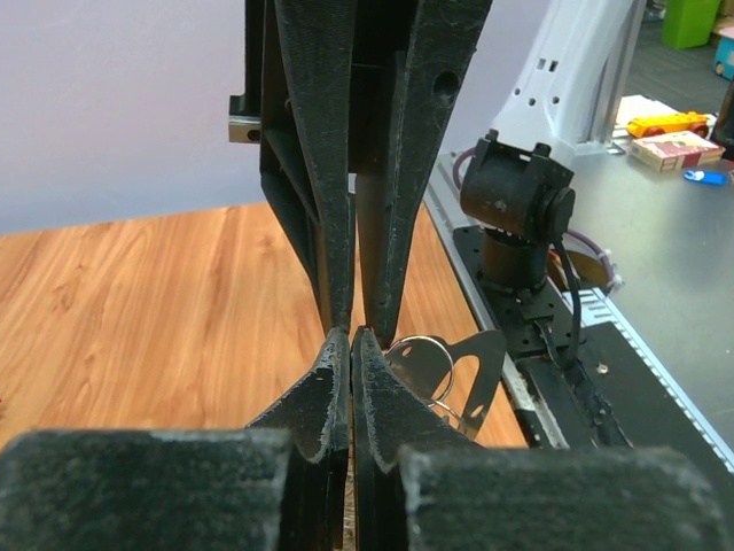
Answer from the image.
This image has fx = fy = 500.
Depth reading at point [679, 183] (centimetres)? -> 64.9
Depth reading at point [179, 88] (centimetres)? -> 64.8
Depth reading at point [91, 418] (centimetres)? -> 41.2
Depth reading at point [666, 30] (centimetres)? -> 364.1
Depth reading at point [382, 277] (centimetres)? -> 15.2
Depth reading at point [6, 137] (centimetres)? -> 64.9
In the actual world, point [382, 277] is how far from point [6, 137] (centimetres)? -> 72.1
